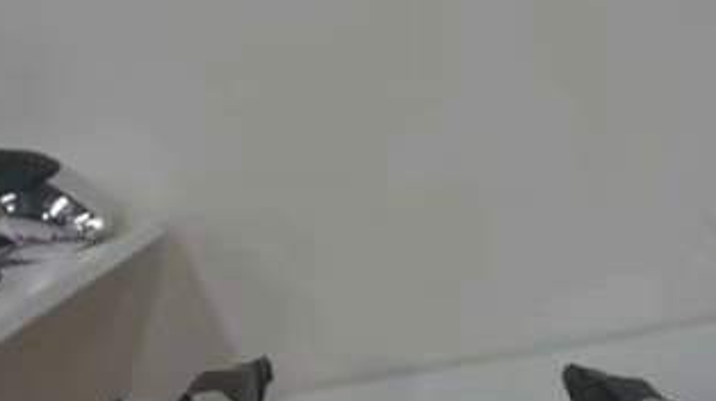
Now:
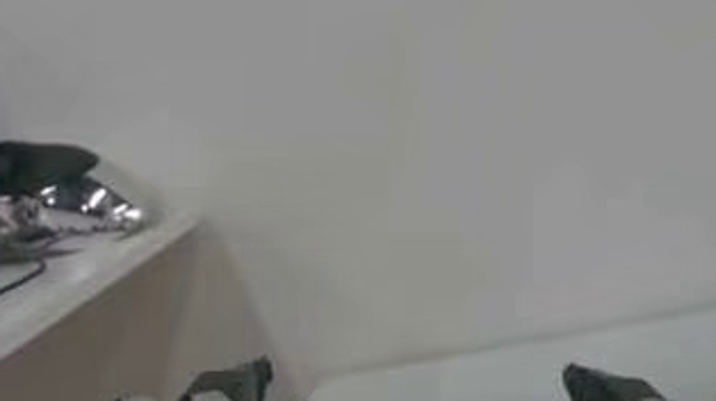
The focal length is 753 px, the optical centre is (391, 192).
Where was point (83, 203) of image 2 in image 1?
[43, 212]
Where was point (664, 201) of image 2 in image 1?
[633, 220]
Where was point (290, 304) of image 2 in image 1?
[255, 317]
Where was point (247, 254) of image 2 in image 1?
[212, 265]
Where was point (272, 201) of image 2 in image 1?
[239, 212]
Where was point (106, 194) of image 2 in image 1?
[67, 203]
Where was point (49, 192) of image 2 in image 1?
[8, 199]
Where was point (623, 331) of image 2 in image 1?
[590, 349]
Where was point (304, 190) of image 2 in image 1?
[271, 201]
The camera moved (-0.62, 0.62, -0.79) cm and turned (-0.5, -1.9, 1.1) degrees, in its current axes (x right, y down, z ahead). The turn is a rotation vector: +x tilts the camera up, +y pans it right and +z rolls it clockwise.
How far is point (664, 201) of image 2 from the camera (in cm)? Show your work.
Match in image 1: (633, 220)
Lens distortion: small
Without the rotation = (633, 220) rotated by (0.5, 1.9, -1.1) degrees = (661, 209)
Shift in y = 209 - 201 = 8 px, too small to triangulate
Estimated depth ~ 70.2 cm
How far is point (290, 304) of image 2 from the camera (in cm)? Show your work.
Match in image 1: (255, 317)
Lens distortion: small
Without the rotation = (255, 317) rotated by (0.5, 1.9, -1.1) degrees = (283, 312)
Shift in y = 312 - 304 = 8 px, too small to triangulate
Estimated depth ~ 78.4 cm
